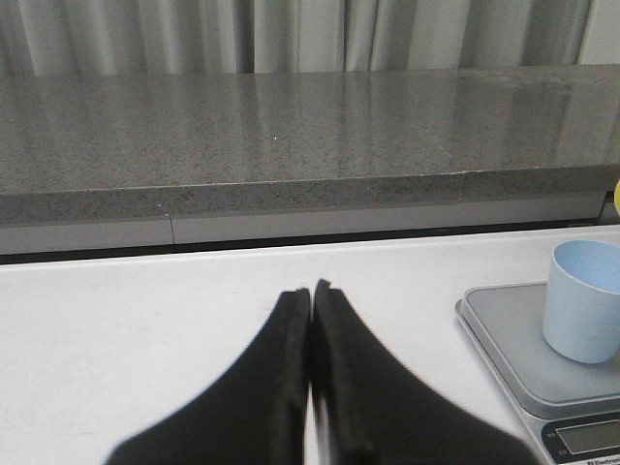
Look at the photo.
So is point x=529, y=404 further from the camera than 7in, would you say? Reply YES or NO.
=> YES
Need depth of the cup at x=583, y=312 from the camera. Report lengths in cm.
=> about 36.8cm
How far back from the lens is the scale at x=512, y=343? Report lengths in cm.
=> about 42.2cm
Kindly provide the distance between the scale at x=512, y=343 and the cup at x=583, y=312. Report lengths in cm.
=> about 7.3cm
